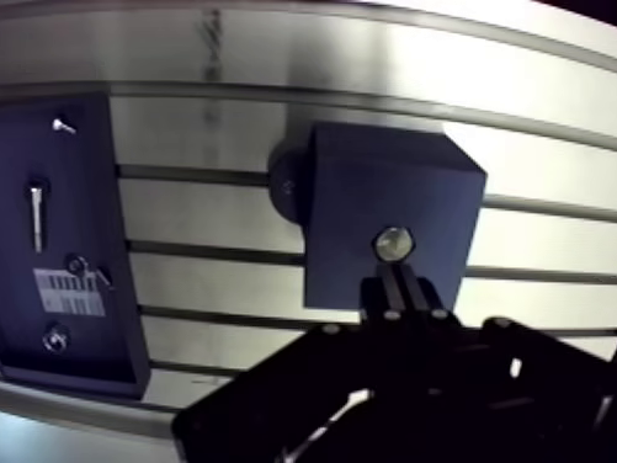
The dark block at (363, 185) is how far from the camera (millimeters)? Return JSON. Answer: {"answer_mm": 195}
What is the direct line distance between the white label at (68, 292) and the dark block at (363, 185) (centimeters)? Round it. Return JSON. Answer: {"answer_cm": 22}
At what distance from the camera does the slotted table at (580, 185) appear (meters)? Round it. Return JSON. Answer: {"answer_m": 0.27}
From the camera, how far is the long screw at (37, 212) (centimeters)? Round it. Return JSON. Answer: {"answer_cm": 26}
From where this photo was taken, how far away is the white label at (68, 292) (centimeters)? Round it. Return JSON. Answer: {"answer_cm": 29}
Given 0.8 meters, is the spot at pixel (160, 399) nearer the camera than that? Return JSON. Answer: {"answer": true}
